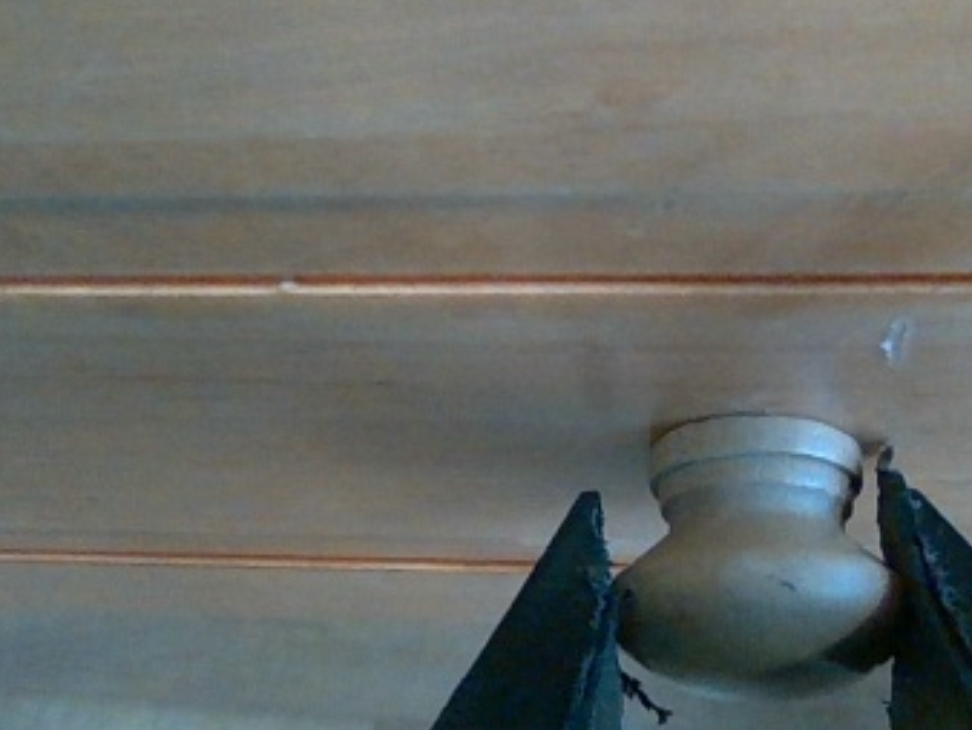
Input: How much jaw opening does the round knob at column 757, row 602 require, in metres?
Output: 0.017 m
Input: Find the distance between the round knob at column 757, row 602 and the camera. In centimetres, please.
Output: 8.4 cm
